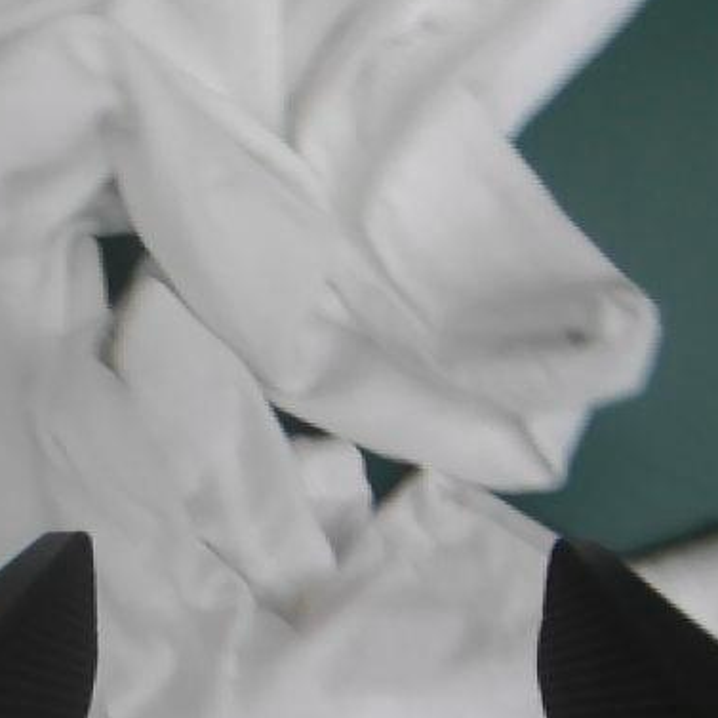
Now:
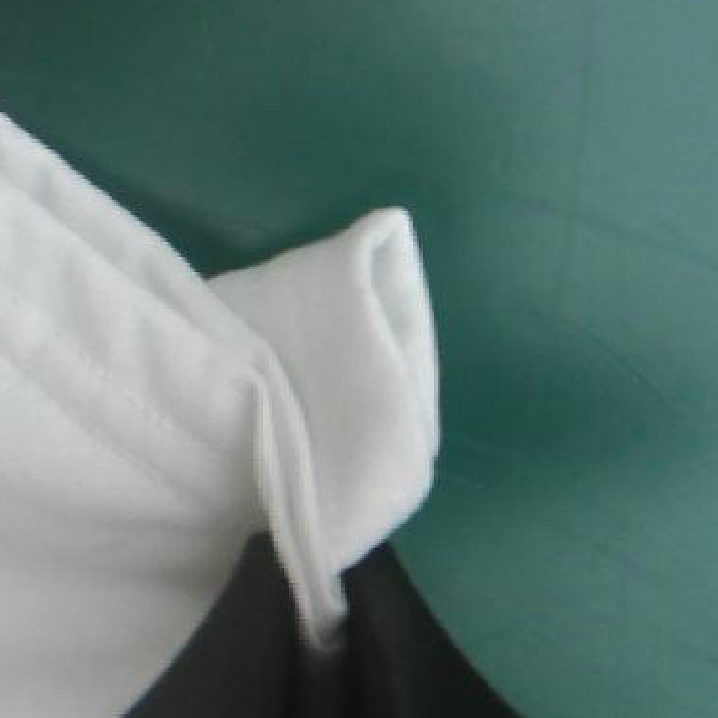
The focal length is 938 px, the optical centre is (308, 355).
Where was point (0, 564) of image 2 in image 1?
out of view
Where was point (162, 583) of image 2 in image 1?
out of view
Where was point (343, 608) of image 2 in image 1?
on the gripper
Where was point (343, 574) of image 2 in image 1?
on the gripper
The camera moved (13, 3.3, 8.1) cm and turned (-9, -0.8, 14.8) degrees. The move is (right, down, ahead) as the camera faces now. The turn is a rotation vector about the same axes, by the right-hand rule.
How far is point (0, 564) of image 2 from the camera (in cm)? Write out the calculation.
In image 1: out of view, so can't triangulate
Depth by eye ≈ 13.9 cm
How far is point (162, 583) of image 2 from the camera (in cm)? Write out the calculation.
In image 1: out of view, so can't triangulate
Depth by eye ≈ 13.6 cm
